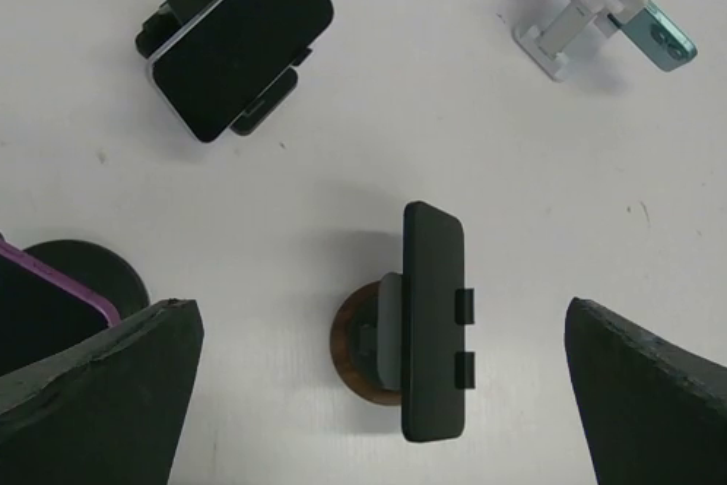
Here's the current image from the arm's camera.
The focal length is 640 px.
**Using clock directions with 12 straight ahead, is the dark-screened phone located at <247, 40> nearer 3 o'clock or 9 o'clock for someone behind the camera facing the same way?**
9 o'clock

**Horizontally in the camera view, the space between the dark-screened phone located at <247, 40> and the teal phone located at <660, 34> lies on which side of the dark-screened phone located at <247, 40>, right or left?**
right

**Drawing a vertical divider line midway between the black phone located at <435, 317> and the teal phone located at <660, 34>, which side of it is the teal phone located at <660, 34> on, left or right?**
right

**Suppose the image is a map with north at the bottom. Is the black phone located at <435, 317> north of the dark-screened phone located at <247, 40>?**
yes

